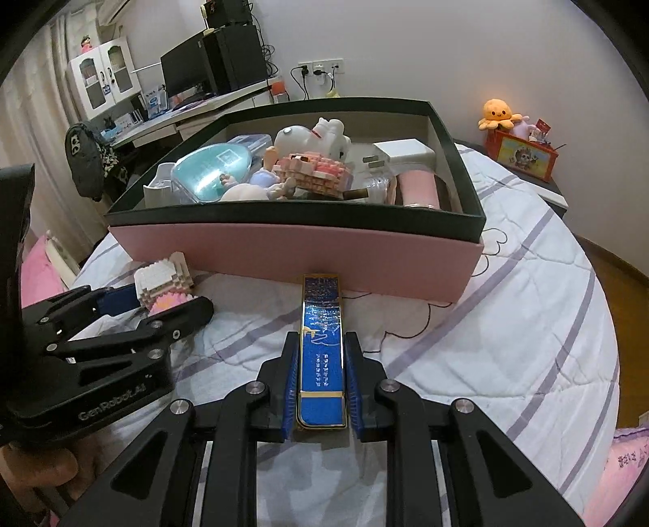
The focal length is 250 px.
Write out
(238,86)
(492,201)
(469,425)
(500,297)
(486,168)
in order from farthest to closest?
(238,86) → (486,168) → (492,201) → (500,297) → (469,425)

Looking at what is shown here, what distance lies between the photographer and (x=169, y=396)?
112mm

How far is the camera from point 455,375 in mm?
101

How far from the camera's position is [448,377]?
10.2 centimetres

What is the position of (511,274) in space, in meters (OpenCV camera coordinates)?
(0.125, -0.002, 0.129)

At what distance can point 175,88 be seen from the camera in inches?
42.92

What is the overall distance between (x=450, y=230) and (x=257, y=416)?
0.329 ft

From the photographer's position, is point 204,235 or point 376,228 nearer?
point 376,228

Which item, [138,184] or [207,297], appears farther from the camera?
[138,184]

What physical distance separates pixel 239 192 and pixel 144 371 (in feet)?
0.402

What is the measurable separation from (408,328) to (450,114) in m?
1.257

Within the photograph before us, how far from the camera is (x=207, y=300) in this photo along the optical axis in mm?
140

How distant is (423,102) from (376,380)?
0.292m

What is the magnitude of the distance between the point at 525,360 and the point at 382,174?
190 mm

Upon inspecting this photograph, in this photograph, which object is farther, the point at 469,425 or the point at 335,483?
the point at 335,483

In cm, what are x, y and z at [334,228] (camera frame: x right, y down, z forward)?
(0.6, -2.2, 11.0)

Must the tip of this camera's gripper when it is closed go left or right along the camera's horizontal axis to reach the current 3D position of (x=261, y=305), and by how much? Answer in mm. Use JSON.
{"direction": "left", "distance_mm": 36}

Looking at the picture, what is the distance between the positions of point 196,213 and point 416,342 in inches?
5.38

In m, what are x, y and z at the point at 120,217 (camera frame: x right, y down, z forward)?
(-0.160, -0.049, 0.149)

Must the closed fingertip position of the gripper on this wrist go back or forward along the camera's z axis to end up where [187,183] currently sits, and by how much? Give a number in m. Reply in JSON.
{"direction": "forward", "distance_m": 0.025}

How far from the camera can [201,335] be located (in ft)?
0.449

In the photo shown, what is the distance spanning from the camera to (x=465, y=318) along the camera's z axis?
0.389ft

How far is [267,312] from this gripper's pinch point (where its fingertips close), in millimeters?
38

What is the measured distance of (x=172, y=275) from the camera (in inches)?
5.43

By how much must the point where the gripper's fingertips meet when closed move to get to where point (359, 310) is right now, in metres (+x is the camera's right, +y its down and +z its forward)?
(0.020, -0.019, 0.005)

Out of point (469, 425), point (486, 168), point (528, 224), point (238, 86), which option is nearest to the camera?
point (469, 425)

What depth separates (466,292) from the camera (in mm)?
128
